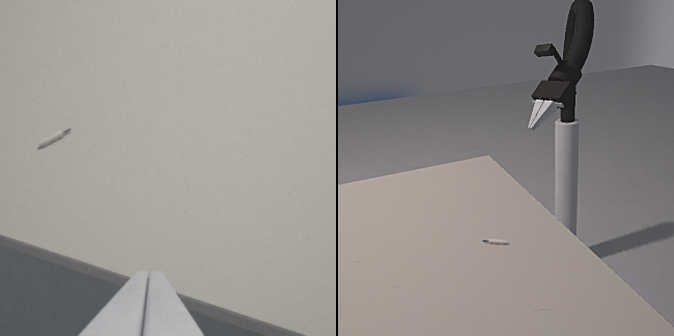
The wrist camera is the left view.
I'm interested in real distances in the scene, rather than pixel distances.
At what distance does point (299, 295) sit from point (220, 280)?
6.9 cm

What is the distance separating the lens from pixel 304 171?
0.40m

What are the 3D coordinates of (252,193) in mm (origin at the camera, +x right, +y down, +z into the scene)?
(95, 28, 382)

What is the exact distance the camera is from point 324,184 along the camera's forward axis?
382mm

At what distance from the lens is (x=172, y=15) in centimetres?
70.0

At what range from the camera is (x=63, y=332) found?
89.7 cm

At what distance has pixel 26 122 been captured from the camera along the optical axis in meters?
0.50

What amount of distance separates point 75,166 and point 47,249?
0.392 ft

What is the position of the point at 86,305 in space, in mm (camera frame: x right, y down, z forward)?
(-233, 391, 939)

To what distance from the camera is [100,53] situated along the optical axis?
0.62m

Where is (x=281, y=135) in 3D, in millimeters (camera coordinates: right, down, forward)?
(146, -42, 438)

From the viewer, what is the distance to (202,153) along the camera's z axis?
42.9cm

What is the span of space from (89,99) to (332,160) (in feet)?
1.17

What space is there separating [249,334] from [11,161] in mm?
733

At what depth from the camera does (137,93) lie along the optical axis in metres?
0.53

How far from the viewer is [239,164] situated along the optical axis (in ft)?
1.35
